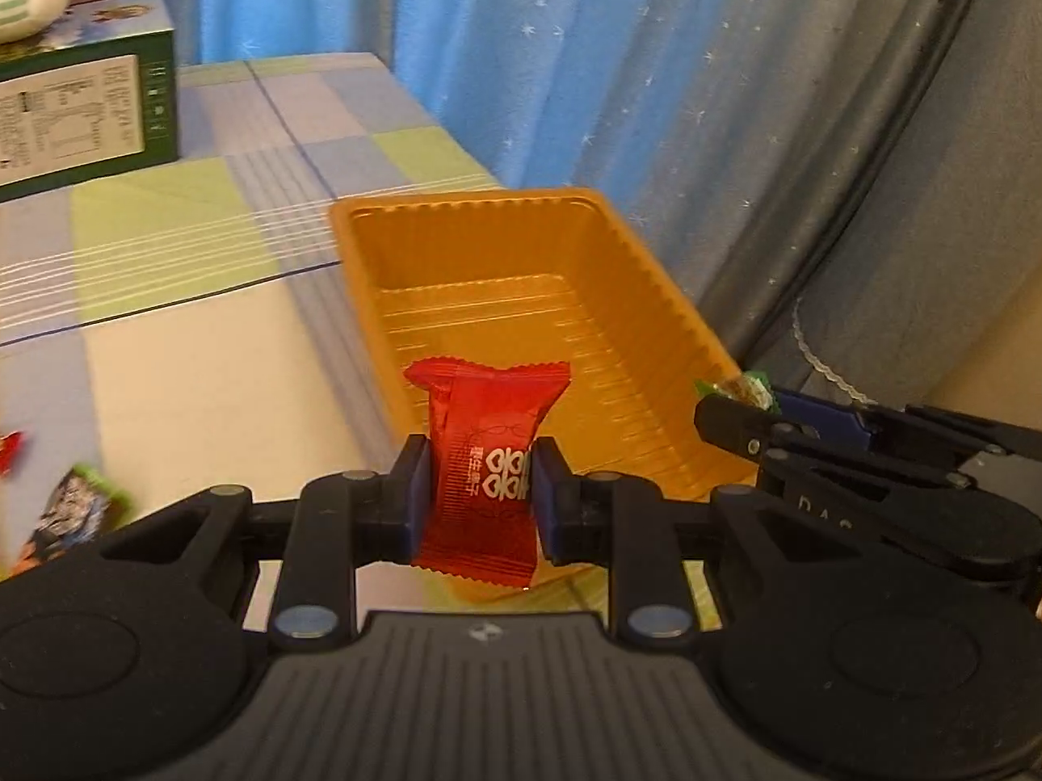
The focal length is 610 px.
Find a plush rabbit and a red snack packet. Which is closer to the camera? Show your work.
Plush rabbit: pixel (22, 1), depth ≈ 32.7 cm
Red snack packet: pixel (484, 413), depth ≈ 15.0 cm
Comparison: 15.0 < 32.7
Closer to the camera: red snack packet
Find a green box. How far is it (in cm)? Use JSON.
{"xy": [76, 102], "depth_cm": 39.4}
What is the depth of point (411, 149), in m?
0.578
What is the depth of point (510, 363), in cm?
40.8
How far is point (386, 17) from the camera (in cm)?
70.7
